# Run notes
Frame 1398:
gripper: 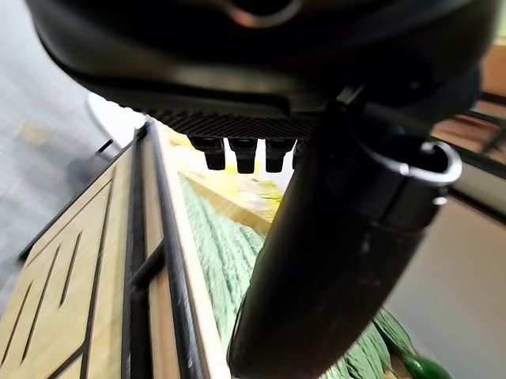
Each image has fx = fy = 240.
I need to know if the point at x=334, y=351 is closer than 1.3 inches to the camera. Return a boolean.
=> False
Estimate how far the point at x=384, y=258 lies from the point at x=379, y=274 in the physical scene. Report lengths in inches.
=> 0.2 inches
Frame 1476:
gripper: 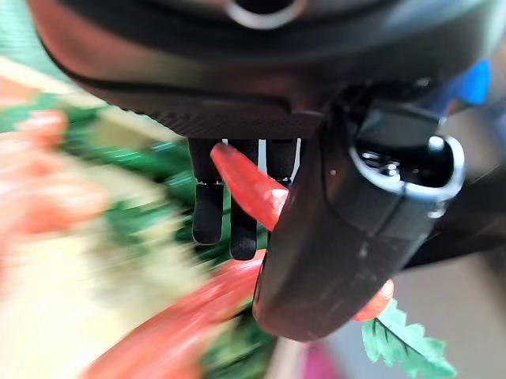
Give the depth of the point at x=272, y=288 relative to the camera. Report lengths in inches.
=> 2.9 inches
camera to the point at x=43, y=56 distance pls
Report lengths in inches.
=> 9.8 inches
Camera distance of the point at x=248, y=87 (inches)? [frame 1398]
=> 2.0 inches
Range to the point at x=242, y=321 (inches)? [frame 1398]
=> 3.1 inches
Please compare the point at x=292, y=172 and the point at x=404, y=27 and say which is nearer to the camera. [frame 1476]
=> The point at x=404, y=27
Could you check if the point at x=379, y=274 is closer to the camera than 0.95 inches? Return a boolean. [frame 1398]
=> False
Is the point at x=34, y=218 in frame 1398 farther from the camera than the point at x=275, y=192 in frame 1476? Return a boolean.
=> True
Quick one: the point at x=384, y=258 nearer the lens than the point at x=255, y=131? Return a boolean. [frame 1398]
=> True
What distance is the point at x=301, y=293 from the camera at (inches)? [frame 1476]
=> 2.7 inches
